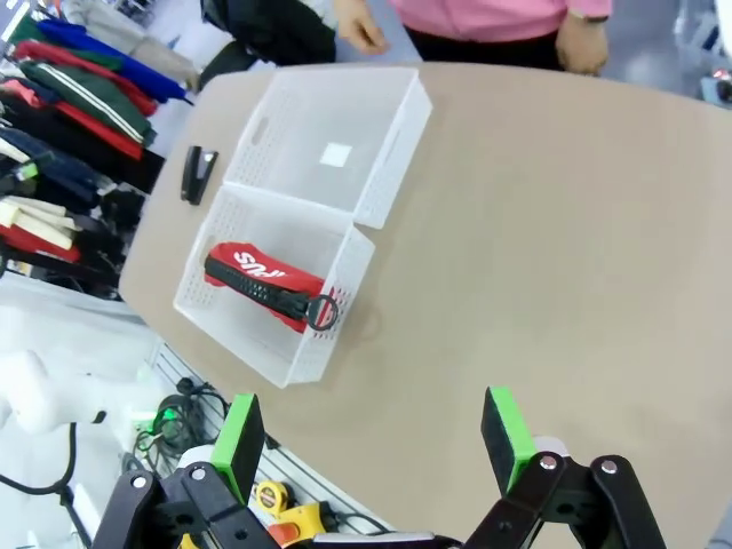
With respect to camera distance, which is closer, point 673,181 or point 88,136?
point 673,181

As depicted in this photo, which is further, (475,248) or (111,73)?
(111,73)

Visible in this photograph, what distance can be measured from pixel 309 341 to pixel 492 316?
206mm

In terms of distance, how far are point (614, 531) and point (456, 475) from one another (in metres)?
0.37

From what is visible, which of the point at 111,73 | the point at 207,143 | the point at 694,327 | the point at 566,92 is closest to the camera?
the point at 694,327

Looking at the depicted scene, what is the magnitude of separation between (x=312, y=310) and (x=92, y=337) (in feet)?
6.01

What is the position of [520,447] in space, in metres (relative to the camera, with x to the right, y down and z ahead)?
(0.041, 0.045, 0.100)

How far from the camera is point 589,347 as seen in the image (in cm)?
36.7

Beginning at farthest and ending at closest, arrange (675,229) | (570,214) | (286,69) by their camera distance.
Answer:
(286,69)
(570,214)
(675,229)

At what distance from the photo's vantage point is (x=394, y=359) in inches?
18.89

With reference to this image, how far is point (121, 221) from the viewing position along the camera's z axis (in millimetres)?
2993

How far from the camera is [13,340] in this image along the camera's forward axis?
1352 millimetres

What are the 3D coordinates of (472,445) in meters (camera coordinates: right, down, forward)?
(0.112, 0.172, 0.404)

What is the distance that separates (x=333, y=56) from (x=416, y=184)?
1.80 meters

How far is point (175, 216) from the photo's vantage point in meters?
0.83

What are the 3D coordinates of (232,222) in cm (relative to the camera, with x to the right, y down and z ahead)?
(-22.1, -9.7, 66.0)

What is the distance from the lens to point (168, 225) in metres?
0.84

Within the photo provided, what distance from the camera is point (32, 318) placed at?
4.715ft

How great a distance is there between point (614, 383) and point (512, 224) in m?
0.20

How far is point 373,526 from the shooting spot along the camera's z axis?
1.859 ft

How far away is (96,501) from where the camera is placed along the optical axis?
92.4 cm

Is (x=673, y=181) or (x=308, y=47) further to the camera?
(x=308, y=47)

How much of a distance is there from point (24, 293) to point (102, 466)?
101.4cm
